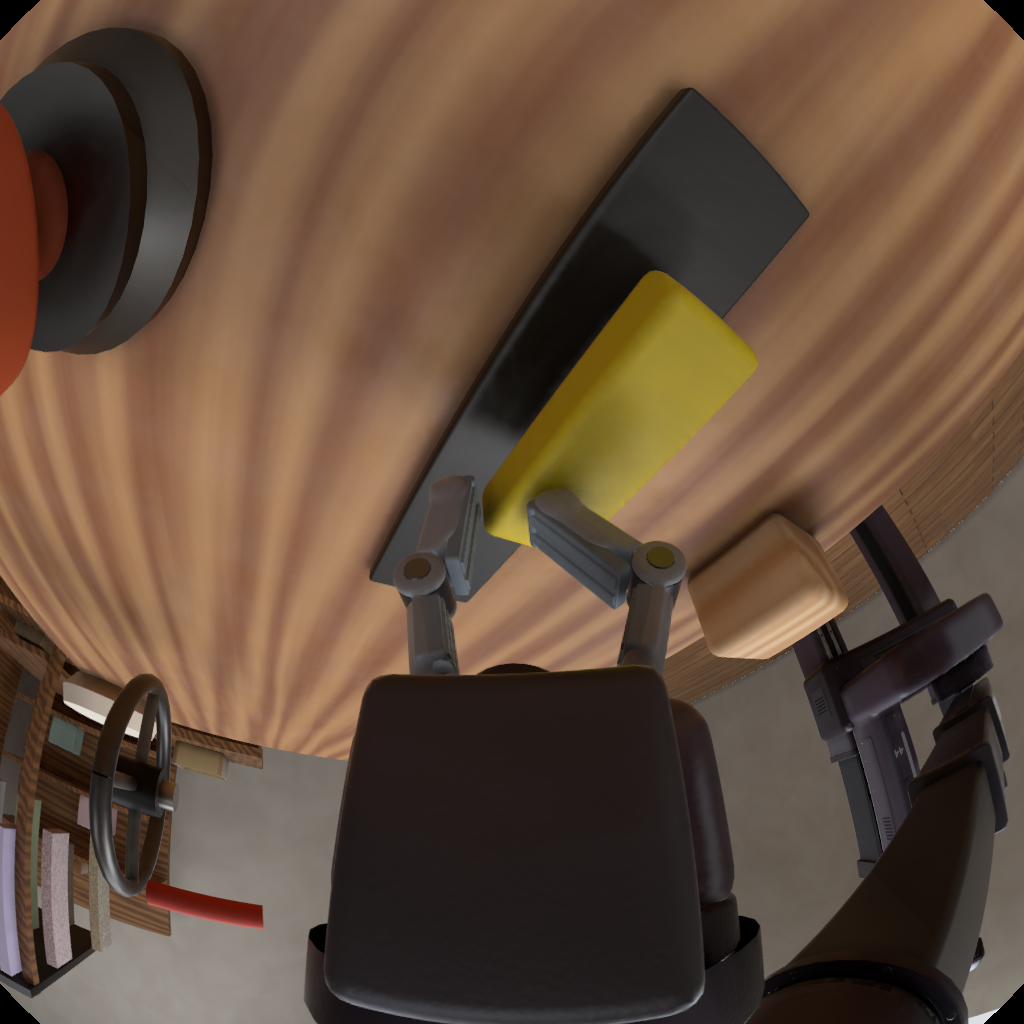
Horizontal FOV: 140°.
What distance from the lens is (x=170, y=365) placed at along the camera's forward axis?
0.12 meters

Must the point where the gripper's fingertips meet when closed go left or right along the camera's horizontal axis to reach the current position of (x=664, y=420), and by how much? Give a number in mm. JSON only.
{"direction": "right", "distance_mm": 35}

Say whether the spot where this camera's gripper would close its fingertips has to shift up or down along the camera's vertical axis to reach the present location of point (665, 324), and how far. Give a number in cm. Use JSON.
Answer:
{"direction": "up", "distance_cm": 4.1}

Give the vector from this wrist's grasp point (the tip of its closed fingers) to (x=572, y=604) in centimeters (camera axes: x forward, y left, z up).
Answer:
(14.9, -3.5, -6.0)

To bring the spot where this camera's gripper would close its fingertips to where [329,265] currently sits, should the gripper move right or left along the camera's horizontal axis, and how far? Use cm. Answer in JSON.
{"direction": "left", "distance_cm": 6.0}

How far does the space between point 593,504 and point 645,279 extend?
0.07 meters

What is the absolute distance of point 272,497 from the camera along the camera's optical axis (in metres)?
0.17

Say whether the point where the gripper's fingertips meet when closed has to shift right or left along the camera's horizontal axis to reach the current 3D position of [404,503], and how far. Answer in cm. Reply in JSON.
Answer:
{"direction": "left", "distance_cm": 5.2}

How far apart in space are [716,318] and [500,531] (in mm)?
85

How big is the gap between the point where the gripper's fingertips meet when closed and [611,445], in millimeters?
31

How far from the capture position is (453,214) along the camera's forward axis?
99 mm

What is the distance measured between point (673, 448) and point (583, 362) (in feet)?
0.11

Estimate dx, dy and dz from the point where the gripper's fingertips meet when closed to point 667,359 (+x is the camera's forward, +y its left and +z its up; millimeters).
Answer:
(-33, -31, 35)

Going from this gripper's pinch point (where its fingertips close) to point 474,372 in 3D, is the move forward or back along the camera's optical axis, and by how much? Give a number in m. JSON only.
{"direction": "forward", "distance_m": 0.020}

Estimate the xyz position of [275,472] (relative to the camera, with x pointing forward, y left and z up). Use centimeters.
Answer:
(16.3, 10.3, 1.7)

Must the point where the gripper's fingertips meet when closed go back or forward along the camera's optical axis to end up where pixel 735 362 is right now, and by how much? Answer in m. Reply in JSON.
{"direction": "back", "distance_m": 0.032}

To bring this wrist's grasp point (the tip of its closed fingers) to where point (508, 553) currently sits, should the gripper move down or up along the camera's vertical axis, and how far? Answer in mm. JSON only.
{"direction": "down", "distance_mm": 20}

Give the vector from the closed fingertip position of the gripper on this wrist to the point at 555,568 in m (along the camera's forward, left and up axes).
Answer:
(0.115, -0.020, -0.032)

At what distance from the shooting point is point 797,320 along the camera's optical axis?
0.13 meters

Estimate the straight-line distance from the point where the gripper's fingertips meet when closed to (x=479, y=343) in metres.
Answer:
0.06
